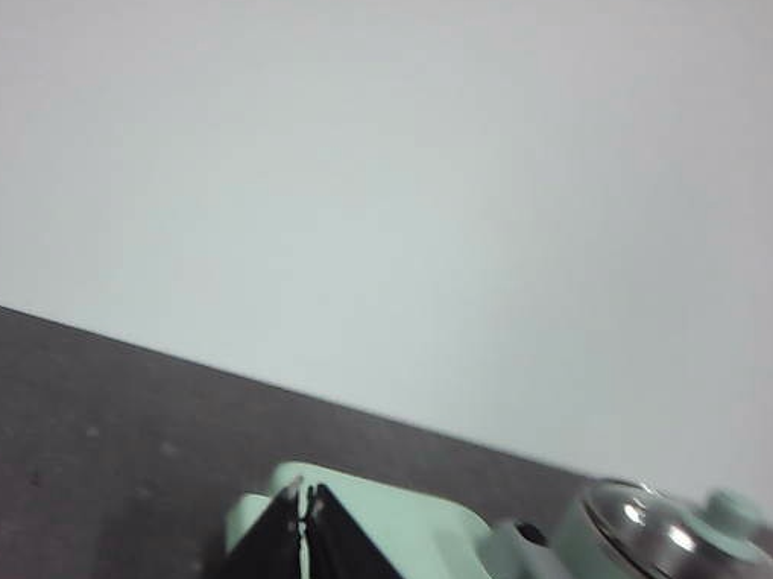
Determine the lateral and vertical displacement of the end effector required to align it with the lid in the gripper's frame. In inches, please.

right 9.3; down 7.9

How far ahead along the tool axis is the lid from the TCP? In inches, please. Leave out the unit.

9.9

